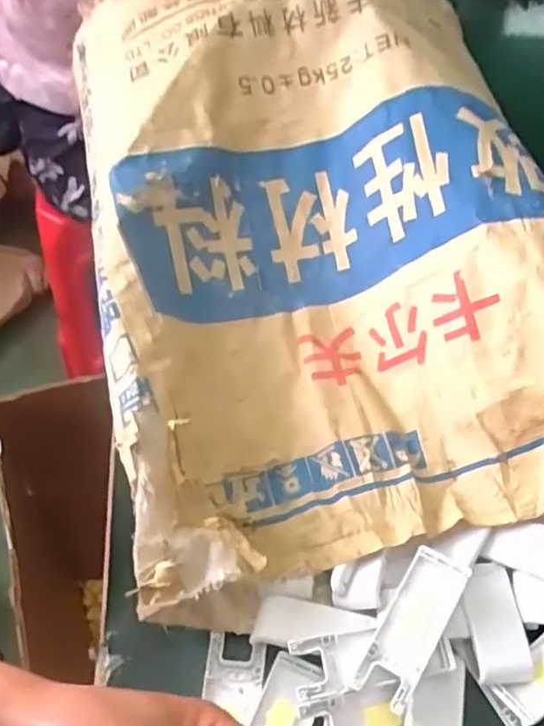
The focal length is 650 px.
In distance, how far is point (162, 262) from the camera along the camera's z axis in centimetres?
55.1

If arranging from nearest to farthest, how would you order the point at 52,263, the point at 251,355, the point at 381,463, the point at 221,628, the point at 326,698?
the point at 326,698 → the point at 221,628 → the point at 381,463 → the point at 251,355 → the point at 52,263

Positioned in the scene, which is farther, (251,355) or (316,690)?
(251,355)

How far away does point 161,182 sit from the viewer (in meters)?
0.569

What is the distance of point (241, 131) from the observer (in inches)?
24.34

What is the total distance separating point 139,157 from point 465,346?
0.310 metres

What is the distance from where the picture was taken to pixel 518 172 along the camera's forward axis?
1.703 ft

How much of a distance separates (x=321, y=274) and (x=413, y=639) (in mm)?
323

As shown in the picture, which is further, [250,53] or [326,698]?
[250,53]

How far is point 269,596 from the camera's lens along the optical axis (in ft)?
1.451

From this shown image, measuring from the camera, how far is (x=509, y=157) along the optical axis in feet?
1.746

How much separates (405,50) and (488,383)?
0.321 meters

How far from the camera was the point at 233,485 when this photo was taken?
0.479 meters

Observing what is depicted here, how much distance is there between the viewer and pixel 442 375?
499 mm

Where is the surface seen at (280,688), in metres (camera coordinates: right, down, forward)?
(0.005, 0.216, 0.404)

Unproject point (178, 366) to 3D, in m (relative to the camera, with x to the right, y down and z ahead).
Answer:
(-0.068, 0.005, 0.496)

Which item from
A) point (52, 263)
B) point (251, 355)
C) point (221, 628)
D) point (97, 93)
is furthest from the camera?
point (52, 263)

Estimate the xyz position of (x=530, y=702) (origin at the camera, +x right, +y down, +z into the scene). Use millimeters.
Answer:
(171, 223, 387)

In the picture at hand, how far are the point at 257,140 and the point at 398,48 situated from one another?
14.6cm

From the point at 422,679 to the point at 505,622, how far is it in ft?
0.247

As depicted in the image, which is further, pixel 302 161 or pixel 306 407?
pixel 302 161

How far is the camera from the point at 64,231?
135.9 cm

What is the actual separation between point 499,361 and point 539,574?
6.20 inches
